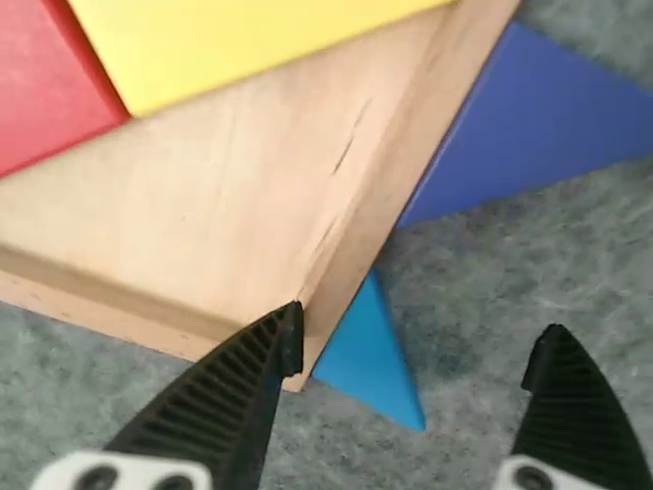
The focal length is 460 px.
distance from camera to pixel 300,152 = 114 millimeters
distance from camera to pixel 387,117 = 110 millimeters
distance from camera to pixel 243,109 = 110 millimeters
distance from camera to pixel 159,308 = 131 millimeters
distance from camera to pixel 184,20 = 99 millimeters
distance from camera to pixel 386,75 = 106 millimeters
